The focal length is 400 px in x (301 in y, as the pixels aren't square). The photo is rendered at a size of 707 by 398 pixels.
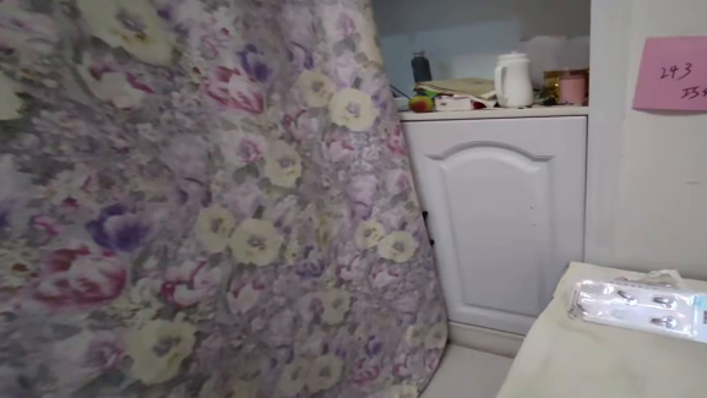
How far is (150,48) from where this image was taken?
589 millimetres

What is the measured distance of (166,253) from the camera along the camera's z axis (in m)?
0.596

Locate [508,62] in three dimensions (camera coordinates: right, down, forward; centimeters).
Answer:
(29.9, -35.6, 74.8)

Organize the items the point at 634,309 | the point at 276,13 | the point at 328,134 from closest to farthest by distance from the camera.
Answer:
the point at 634,309, the point at 276,13, the point at 328,134

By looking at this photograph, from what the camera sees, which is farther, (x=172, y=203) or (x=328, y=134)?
(x=328, y=134)

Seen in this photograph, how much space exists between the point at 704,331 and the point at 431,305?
66.7 centimetres

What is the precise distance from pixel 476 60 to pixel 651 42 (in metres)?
0.689

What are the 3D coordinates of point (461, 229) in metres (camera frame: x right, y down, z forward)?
(0.260, 0.101, 0.947)

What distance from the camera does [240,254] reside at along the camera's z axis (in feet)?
2.274

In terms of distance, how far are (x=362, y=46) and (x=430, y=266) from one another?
2.152ft

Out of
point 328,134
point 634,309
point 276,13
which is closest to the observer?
point 634,309

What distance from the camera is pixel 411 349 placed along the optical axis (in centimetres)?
104.5

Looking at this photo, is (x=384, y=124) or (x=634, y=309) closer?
(x=634, y=309)

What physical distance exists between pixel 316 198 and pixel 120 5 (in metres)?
0.424

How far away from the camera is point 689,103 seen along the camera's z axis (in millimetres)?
509

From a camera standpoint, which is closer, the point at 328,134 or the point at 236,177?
the point at 236,177

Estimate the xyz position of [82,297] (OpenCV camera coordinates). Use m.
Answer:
(-0.271, 0.143, 0.534)

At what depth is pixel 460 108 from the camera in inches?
32.68

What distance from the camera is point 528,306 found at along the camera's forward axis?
922mm

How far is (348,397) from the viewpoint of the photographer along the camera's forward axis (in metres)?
0.919

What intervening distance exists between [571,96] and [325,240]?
0.626 m

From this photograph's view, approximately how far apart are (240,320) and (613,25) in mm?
836

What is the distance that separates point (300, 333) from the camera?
0.810 meters
